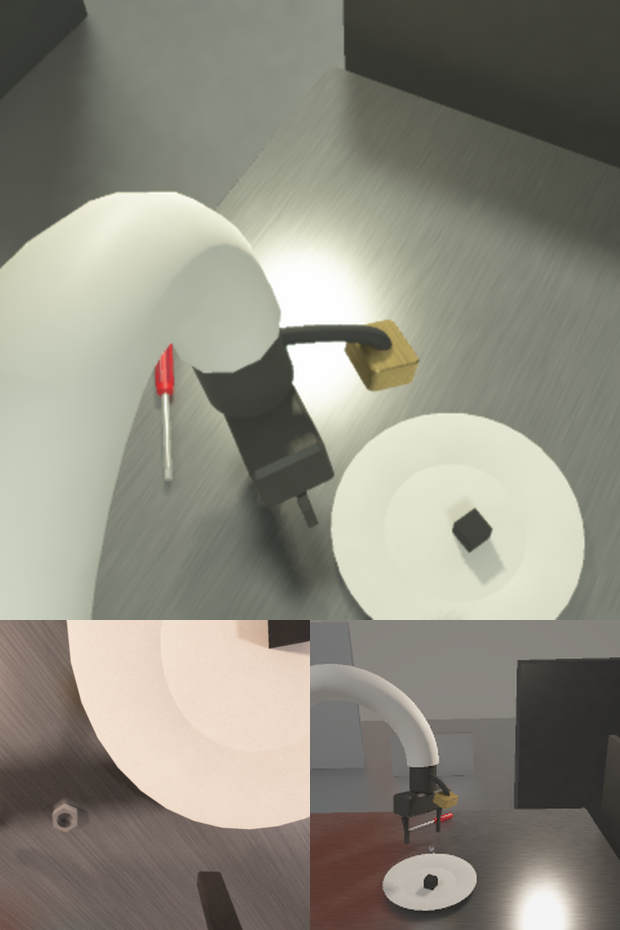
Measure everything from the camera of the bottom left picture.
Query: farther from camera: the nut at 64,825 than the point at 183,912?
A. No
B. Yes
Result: A.
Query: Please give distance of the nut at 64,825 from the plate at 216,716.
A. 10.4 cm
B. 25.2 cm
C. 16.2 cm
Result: A.
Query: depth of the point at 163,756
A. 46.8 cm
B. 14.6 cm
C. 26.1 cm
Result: B.
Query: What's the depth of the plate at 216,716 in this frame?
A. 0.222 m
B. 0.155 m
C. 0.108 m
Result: B.
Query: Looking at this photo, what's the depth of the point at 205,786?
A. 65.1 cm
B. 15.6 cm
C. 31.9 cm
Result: B.
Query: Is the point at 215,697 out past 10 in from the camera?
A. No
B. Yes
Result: A.
